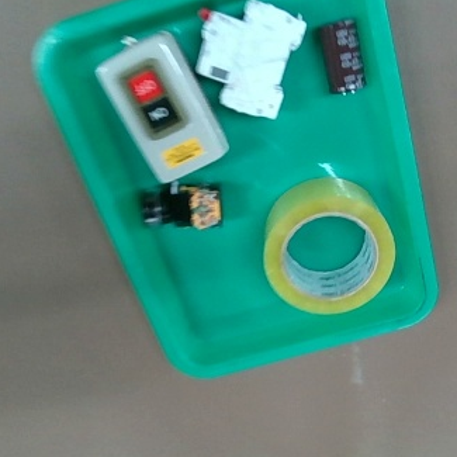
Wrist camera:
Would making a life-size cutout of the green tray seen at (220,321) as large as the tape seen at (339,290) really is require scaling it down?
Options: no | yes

yes

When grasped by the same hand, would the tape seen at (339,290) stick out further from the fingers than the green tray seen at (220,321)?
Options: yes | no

no

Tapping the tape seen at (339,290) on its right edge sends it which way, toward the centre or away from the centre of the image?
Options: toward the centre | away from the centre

toward the centre

